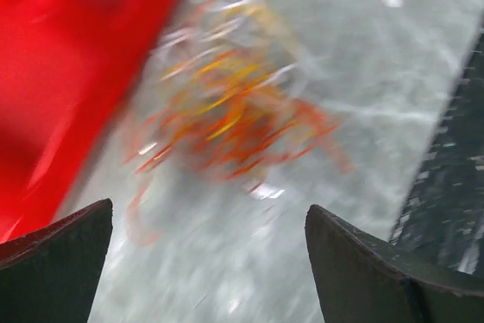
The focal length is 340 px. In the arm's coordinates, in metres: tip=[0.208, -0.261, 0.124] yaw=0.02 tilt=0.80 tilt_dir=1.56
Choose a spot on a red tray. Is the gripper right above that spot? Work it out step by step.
Red tray: pixel (31, 51)
Going straight down, the gripper lands at: (209, 180)
Error right in the image ~ -0.134 m
Error up in the image ~ 0.098 m
Image right, in the arm's axes = (cos(yaw), sin(yaw)) = (cos(0.02), sin(0.02)) = (1.000, 0.020)
Image up, in the arm's axes = (-sin(yaw), cos(yaw)) = (-0.020, 1.000)
Move = error right * image right + error up * image up = -0.134 * (1.000, 0.020) + 0.098 * (-0.020, 1.000) = (-0.136, 0.095) m
Target = tip + move = (0.208, -0.261) + (-0.136, 0.095) = (0.072, -0.166) m
Length of the move = sqrt((-0.136)**2 + 0.095**2) = 0.166 m
Lined up (within 0.02 m)? 0.166 >= 0.02, so no
